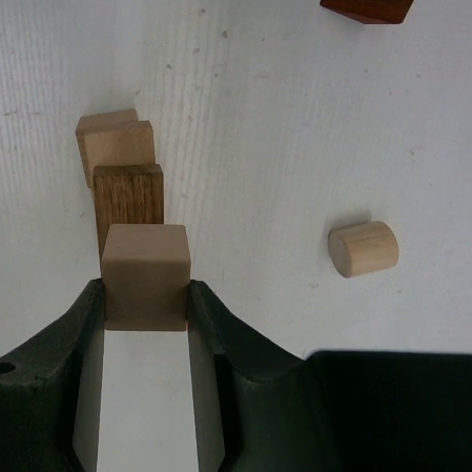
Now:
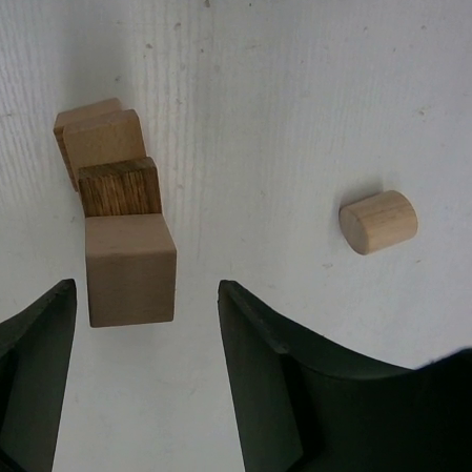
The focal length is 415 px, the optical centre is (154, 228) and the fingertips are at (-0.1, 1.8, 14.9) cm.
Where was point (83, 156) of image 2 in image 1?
[100, 156]
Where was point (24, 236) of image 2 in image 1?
[36, 224]
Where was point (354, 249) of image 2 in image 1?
[339, 272]
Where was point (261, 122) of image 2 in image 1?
[263, 145]
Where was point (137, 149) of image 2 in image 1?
[148, 156]
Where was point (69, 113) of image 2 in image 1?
[91, 117]
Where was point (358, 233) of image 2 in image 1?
[343, 257]
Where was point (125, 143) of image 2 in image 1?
[138, 149]
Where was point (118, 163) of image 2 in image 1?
[130, 166]
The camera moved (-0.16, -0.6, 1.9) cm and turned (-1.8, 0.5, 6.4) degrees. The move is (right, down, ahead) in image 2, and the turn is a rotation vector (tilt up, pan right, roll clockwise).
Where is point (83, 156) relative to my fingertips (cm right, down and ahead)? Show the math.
Match in image 1: (100, 156)
Lens distortion: small
With the camera's turn undone = (100, 156) rotated by (1.8, -0.5, -6.4) degrees = (88, 149)
Shift in y = 149 - 156 = -7 px, too small to triangulate
Estimated depth ≈ 16.1 cm
Right of the camera = (x - centre x) * depth / focal length = (83 - 154) * 16.1 / 415 = -2.8 cm
Down from the camera = (y - centre y) * depth / focal length = (156 - 228) * 16.1 / 415 = -2.8 cm
From the fingertips = (right, down, depth) - fingertips = (-2.8, -2.8, 16.1) - (-0.1, 1.8, 14.9) = (-2.7, -4.6, 1.2) cm
Between the fingers? no
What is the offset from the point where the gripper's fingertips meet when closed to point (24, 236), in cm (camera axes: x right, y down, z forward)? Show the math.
Match in image 1: (36, 224)
Lens distortion: small, but there's too little parallax to triangulate reliably
Estimated depth ≈ 22.0 cm
Right of the camera = (x - centre x) * depth / focal length = (24 - 154) * 22.0 / 415 = -6.9 cm
Down from the camera = (y - centre y) * depth / focal length = (236 - 228) * 22.0 / 415 = 0.4 cm
From the fingertips = (right, down, depth) - fingertips = (-6.9, 0.4, 22.0) - (-0.1, 1.8, 14.9) = (-6.8, -1.4, 7.1) cm
Between the fingers? no
